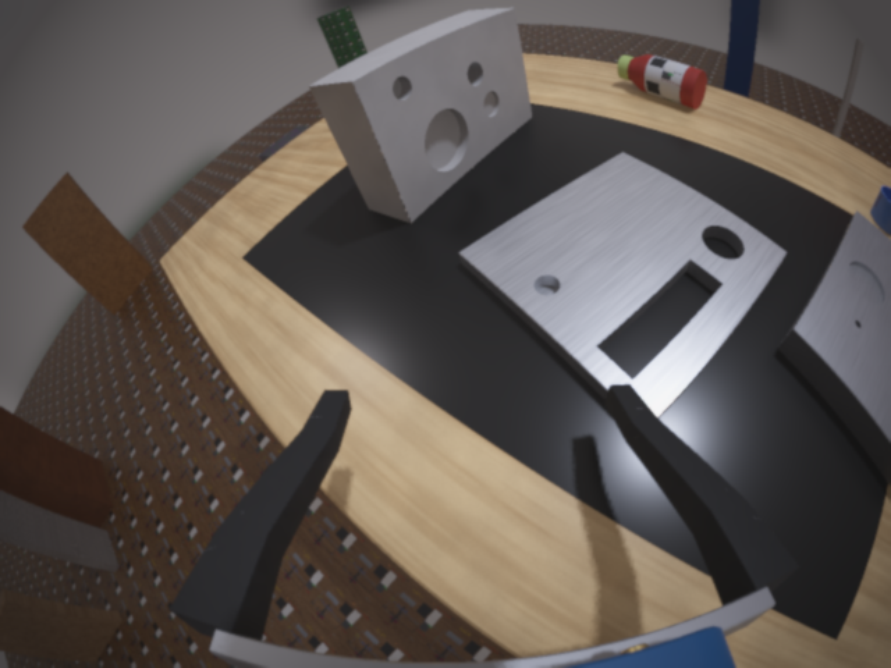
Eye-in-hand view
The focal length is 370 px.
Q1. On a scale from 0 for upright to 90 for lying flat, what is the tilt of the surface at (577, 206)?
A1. Roughly 90 deg.

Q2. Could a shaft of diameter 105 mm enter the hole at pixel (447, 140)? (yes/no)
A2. No.

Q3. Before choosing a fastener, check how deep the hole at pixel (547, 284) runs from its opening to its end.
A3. Roughly 9 mm.

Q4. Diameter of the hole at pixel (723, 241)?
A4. Roughly 30 mm.

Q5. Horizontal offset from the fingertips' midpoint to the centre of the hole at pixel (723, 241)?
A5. Roughly 178 mm.

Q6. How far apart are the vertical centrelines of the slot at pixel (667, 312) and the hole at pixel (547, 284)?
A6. Roughly 66 mm.

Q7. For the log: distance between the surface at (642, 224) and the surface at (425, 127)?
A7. Roughly 158 mm.

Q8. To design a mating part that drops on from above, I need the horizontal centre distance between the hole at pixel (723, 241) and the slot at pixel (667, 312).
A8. Roughly 74 mm.

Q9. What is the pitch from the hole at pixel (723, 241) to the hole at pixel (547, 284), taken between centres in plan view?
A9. Roughly 119 mm.

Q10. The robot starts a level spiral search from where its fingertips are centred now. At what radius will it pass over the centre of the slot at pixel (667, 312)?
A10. Roughly 105 mm.

